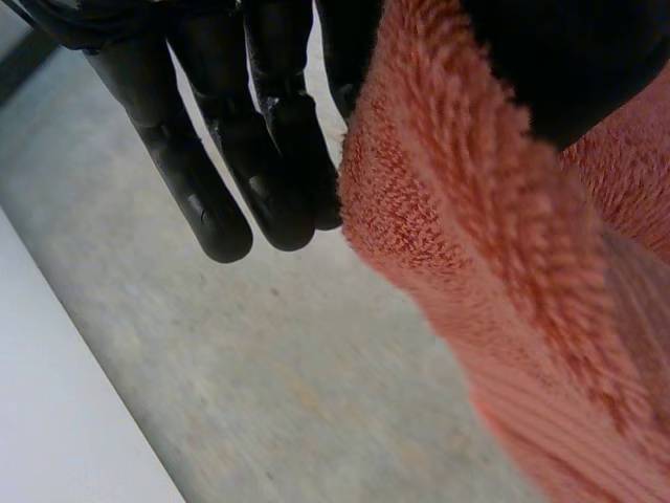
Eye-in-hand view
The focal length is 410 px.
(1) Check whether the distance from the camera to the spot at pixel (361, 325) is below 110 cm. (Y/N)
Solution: Y
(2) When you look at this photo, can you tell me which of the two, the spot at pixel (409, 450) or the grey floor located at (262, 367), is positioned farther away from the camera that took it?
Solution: grey floor located at (262, 367)
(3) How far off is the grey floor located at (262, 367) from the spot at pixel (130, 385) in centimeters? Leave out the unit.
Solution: 24.2
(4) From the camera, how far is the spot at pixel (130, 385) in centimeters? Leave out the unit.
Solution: 67.3
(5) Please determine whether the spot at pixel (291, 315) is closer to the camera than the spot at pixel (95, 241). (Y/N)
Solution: Y
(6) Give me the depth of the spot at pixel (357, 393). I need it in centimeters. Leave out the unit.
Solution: 55.3
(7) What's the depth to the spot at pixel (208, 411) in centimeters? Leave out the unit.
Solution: 61.4
